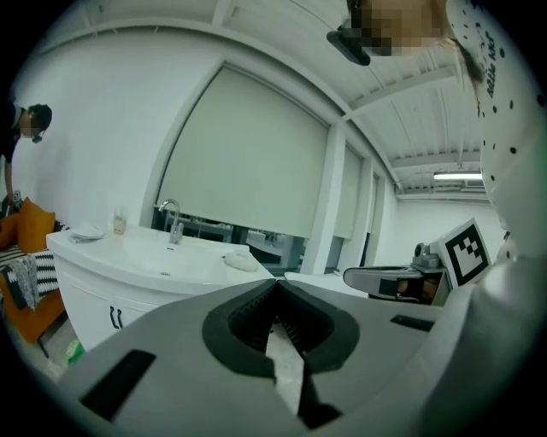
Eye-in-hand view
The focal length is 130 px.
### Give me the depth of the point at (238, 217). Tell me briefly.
The camera is separated from the point at (238, 217) by 1085 millimeters.

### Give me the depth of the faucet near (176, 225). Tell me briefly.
The camera is separated from the faucet near (176, 225) by 641 millimeters.

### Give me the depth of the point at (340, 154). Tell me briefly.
The camera is separated from the point at (340, 154) by 1488 millimeters.

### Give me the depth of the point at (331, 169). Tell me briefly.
The camera is separated from the point at (331, 169) by 1455 millimeters.

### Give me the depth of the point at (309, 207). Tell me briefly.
The camera is separated from the point at (309, 207) by 1476 millimeters.

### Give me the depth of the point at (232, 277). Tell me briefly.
The camera is separated from the point at (232, 277) by 511 millimeters.

